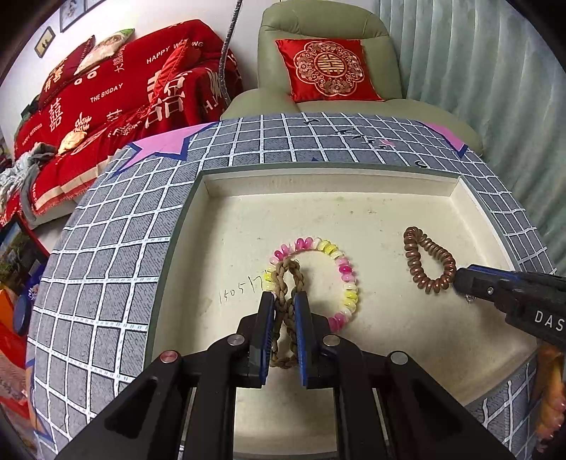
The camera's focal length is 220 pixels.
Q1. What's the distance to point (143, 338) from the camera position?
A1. Roughly 12.6 centimeters

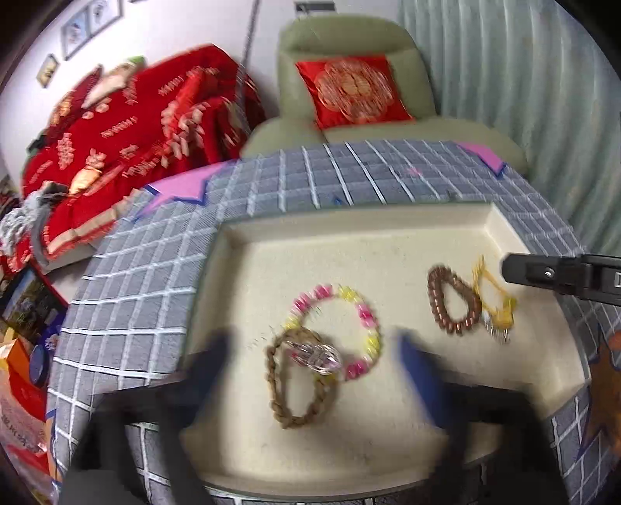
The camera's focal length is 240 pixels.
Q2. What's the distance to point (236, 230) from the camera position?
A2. Roughly 21.8 centimeters

